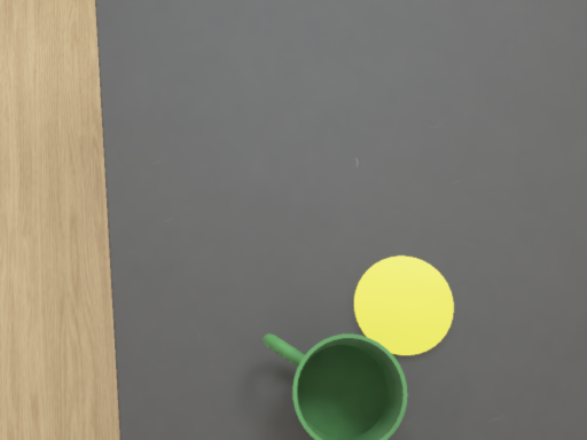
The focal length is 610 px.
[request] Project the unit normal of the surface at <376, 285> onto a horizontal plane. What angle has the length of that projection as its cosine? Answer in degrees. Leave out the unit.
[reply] 90
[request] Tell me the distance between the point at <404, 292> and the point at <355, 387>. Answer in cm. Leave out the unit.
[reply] 9
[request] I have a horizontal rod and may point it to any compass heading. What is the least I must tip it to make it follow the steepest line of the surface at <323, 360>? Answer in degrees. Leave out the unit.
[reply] 0
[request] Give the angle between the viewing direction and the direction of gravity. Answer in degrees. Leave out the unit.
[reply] 15
